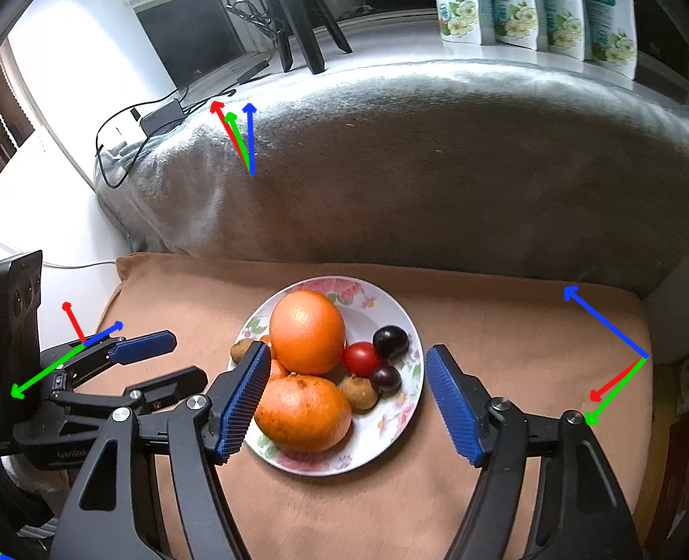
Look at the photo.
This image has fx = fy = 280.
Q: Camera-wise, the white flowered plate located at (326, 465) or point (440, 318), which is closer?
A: white flowered plate located at (326, 465)
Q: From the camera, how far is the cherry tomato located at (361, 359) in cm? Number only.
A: 21.2
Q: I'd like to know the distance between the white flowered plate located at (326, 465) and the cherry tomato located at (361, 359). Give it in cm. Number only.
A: 8.9
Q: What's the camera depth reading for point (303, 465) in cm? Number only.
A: 17.8
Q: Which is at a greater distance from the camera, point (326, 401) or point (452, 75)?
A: point (326, 401)
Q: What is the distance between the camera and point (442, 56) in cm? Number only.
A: 16.7
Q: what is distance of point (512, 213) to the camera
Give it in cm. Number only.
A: 16.8
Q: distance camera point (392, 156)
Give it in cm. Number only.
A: 16.3
